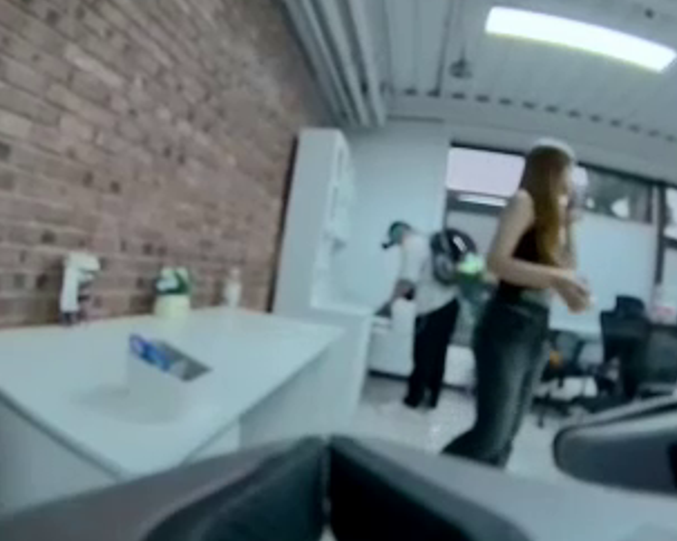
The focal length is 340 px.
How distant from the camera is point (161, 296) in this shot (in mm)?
1046

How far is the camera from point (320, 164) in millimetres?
2067

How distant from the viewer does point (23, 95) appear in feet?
1.721

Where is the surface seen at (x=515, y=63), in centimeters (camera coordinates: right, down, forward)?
(148.0, -171.0, 238.8)

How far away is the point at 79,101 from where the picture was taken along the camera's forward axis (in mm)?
676

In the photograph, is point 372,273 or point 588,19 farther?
point 372,273

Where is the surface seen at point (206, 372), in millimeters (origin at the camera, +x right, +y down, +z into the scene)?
(-192, 150, 461)

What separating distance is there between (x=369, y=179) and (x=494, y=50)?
1580mm

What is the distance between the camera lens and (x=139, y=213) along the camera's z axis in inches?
38.26

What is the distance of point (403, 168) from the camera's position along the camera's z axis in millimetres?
3178

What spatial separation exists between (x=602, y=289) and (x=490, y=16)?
2929 mm

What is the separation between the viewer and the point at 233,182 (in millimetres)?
1513

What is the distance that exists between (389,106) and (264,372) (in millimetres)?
3163

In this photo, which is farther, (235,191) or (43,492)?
(235,191)

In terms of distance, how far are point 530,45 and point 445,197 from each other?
1.542 meters

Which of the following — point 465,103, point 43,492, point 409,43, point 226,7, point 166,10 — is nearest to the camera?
point 43,492

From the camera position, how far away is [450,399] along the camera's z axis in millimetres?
2771

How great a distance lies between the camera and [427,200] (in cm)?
313.4

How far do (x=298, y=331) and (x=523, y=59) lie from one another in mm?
2760

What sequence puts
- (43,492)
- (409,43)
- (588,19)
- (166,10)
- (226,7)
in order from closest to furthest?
(43,492), (166,10), (226,7), (588,19), (409,43)

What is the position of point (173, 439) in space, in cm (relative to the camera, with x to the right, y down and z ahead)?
(-20.7, 21.5, 37.1)

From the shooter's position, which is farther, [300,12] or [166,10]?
[300,12]

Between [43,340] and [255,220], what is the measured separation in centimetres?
131.8
